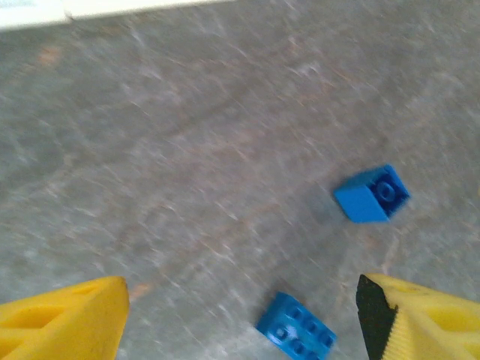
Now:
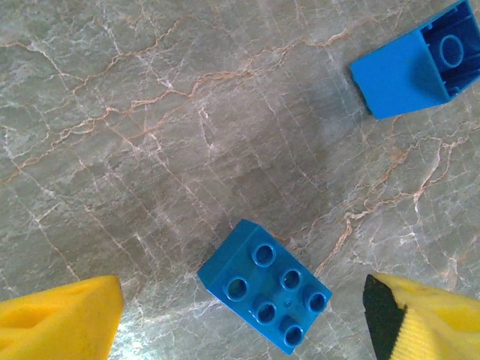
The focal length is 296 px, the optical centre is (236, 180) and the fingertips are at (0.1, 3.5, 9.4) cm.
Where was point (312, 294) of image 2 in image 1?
[325, 337]
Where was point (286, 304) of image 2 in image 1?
[311, 344]
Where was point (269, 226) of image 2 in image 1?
[294, 295]
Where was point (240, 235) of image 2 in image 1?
[279, 302]
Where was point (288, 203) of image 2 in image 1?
[304, 279]
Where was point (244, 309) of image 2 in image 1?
[287, 347]
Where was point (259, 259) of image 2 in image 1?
[293, 316]
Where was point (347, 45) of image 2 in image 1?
[331, 179]
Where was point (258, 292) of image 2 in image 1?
[294, 337]
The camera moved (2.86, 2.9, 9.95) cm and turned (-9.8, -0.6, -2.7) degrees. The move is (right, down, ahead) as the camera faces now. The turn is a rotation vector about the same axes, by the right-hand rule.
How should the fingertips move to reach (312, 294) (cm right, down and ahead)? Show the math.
In image 1: (325, 337)
Lens distortion: small, but the shift is too small to rely on once the turn is undone
Depth by eye ≈ 11.9 cm
Right of the camera = (x − centre x) × depth ÷ focal length = (312 − 236) × 11.9 ÷ 296 = 3.1 cm
Down from the camera = (y − centre y) × depth ÷ focal length = (294 − 180) × 11.9 ÷ 296 = 4.6 cm
Offset = (right, down, depth) − fingertips = (3.1, 4.6, 11.9) − (0.1, 3.5, 9.4) = (3.0, 1.1, 2.5) cm
Between the fingers? no
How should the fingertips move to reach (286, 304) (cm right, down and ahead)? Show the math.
In image 1: (311, 344)
Lens distortion: small, but the shift is too small to rely on once the turn is undone
Depth by eye ≈ 11.8 cm
Right of the camera = (x − centre x) × depth ÷ focal length = (286 − 236) × 11.8 ÷ 296 = 2.0 cm
Down from the camera = (y − centre y) × depth ÷ focal length = (304 − 180) × 11.8 ÷ 296 = 4.9 cm
Offset = (right, down, depth) − fingertips = (2.0, 4.9, 11.8) − (0.1, 3.5, 9.4) = (1.9, 1.4, 2.4) cm
Between the fingers? no
